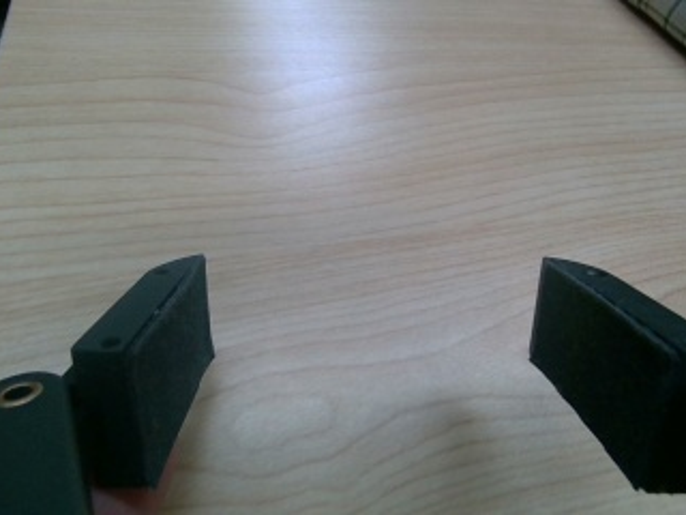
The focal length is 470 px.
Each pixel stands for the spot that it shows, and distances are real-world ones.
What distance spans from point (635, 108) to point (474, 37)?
0.078 metres

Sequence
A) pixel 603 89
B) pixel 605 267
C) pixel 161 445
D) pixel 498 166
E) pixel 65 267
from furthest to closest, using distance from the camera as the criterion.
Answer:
1. pixel 603 89
2. pixel 498 166
3. pixel 605 267
4. pixel 65 267
5. pixel 161 445

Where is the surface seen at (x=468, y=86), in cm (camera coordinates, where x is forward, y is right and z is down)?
(19.6, 5.3, -7.2)

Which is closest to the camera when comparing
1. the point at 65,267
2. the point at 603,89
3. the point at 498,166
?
the point at 65,267

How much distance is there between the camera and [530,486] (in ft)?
0.343

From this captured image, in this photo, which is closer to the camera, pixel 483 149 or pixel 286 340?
pixel 286 340

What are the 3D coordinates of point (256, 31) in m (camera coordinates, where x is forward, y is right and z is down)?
(0.199, -0.037, -0.097)

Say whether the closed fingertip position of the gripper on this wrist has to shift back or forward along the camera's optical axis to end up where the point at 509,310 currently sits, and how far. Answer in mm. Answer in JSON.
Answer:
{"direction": "forward", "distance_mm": 18}

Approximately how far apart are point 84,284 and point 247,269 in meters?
0.042

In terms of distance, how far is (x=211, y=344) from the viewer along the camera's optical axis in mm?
110

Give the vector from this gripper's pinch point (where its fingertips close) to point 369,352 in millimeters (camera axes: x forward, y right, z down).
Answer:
(4, 0, 17)

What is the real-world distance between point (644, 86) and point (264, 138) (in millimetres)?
179

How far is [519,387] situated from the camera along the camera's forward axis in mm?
119

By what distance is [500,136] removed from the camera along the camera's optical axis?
179 millimetres

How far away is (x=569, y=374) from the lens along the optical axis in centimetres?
8.7

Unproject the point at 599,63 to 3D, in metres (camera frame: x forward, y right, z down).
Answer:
(0.224, 0.122, -0.093)

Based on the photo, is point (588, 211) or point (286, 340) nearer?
point (286, 340)

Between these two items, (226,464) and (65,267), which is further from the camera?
(65,267)

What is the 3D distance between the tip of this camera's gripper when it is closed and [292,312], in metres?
0.022

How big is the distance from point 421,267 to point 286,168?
5.5 centimetres

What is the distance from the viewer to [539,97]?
0.199 metres

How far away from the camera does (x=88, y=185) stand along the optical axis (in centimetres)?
13.6

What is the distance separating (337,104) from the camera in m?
0.177

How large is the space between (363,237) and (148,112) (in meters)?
0.087

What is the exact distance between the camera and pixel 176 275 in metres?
0.083

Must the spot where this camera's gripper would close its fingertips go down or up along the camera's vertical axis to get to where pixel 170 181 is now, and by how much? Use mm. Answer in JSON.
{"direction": "up", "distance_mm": 31}

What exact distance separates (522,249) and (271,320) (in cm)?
8.1
